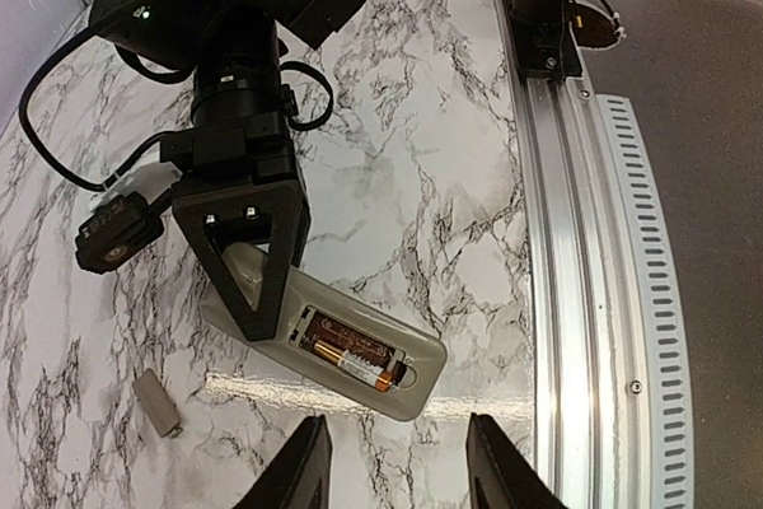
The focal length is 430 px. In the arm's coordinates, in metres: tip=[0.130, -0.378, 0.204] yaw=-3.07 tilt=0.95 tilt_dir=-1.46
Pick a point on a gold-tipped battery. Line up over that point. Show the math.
Gold-tipped battery: pixel (357, 368)
Going straight down, the gripper lands at: (415, 438)
Offset right in the picture ≈ -0.026 m
Offset up in the picture ≈ 0.036 m
Picture right, in the arm's axes = (cos(yaw), sin(yaw)) = (cos(-3.07), sin(-3.07)) = (-0.997, -0.072)
Picture up, in the arm's axes = (-sin(yaw), cos(yaw)) = (0.072, -0.997)
Move = offset right × picture right + offset up × picture up = -0.026 × (-0.997, -0.072) + 0.036 × (0.072, -0.997) = (0.029, -0.034) m
New position = tip + move = (0.130, -0.378) + (0.029, -0.034) = (0.159, -0.412) m
Distance to move = √(0.029² + (-0.034)²) = 0.045 m
Lined up before moving (within 0.02 m)? 0.045 ≥ 0.02, so no
